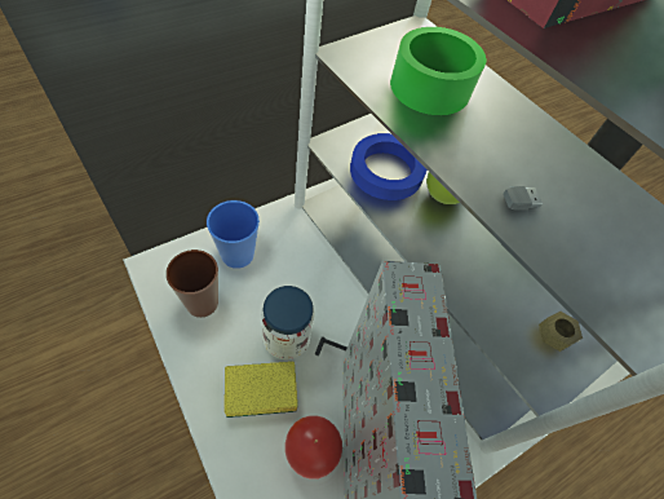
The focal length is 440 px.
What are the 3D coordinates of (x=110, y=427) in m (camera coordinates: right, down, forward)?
(-0.658, 0.527, 1.291)

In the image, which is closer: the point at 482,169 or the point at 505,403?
the point at 482,169

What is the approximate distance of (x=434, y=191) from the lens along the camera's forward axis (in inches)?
24.38

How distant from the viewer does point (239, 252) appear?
68.4 centimetres

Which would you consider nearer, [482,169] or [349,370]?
[482,169]

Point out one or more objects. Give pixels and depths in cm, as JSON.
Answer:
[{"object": "cup", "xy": [231, 228], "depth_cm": 73.4}, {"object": "nut", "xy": [567, 329], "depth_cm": 55.1}]

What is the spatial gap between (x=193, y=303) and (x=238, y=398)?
5.80 inches

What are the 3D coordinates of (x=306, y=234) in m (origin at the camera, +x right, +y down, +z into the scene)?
(-0.045, -0.027, 0.789)

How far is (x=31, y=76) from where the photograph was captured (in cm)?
204.1

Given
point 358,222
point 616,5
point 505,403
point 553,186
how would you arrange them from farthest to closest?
point 358,222, point 505,403, point 553,186, point 616,5

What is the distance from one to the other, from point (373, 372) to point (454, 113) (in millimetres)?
308

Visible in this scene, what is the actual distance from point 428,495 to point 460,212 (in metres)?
0.411

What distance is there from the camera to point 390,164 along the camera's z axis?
26.72 inches

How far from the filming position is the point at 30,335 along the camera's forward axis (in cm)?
140.4

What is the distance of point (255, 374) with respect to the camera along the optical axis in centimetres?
61.9

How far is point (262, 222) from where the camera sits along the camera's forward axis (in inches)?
31.20

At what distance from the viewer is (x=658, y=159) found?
2.189 metres

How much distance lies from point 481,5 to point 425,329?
0.266 metres
